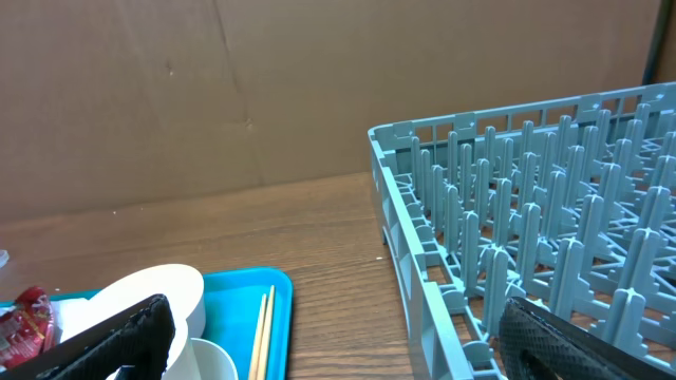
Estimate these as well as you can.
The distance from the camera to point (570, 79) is 57.2 cm.
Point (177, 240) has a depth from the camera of 51.3 cm.
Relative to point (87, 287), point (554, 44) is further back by 10.8 cm.
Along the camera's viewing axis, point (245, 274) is 38.9 cm out.
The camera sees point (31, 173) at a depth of 62.4 cm.
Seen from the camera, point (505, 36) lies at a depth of 53.9 cm.
